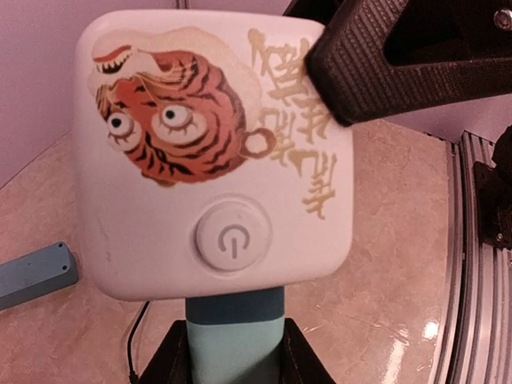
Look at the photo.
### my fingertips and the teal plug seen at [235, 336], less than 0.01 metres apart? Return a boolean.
false

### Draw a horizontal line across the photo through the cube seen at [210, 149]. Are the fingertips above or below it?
below

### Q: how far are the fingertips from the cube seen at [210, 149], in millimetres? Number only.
68

